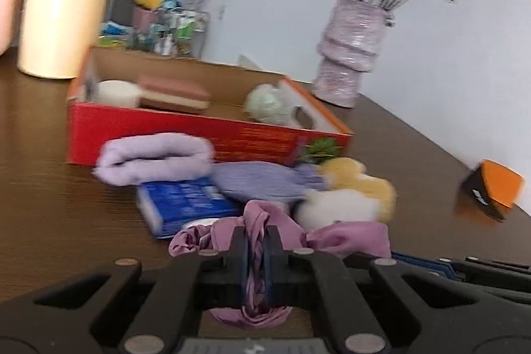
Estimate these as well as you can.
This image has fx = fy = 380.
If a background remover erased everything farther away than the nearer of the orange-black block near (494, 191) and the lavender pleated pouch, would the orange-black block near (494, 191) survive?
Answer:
no
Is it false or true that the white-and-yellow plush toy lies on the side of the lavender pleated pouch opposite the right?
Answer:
false
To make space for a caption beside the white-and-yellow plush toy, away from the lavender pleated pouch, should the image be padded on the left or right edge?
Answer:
right
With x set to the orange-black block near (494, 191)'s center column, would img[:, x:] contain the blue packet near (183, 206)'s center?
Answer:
no
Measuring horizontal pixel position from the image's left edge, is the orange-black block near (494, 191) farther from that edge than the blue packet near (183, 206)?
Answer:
yes
